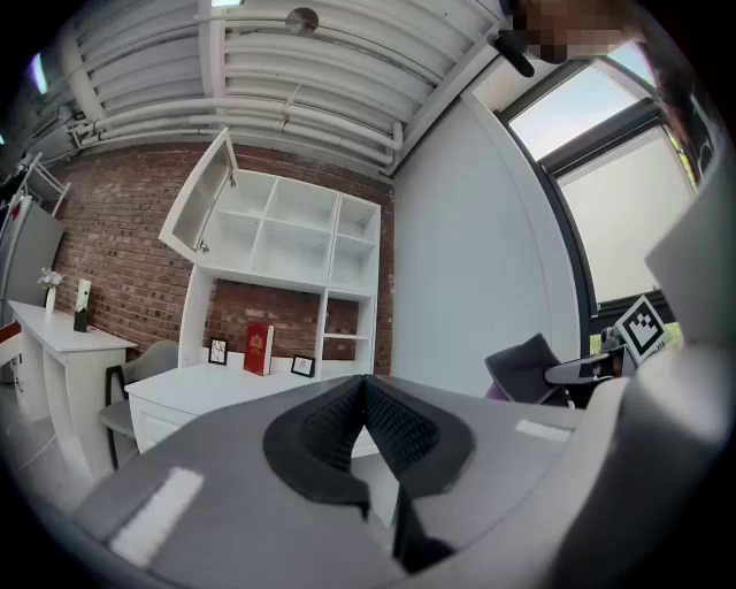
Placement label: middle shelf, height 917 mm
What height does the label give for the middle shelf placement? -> The label gives a height of 917 mm for the middle shelf.
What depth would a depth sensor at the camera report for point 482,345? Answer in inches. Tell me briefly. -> 29.5 inches.
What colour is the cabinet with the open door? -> White
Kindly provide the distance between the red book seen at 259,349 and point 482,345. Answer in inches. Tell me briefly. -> I'd say 45.3 inches.
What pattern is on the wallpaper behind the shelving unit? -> There's no wallpaper there; it's a brick wall.
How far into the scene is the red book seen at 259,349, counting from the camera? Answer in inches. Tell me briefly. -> I'd say 32.3 inches.
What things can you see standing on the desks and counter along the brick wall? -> A red book, two small framed pictures, a vase of flowers and a white and dark green upright item
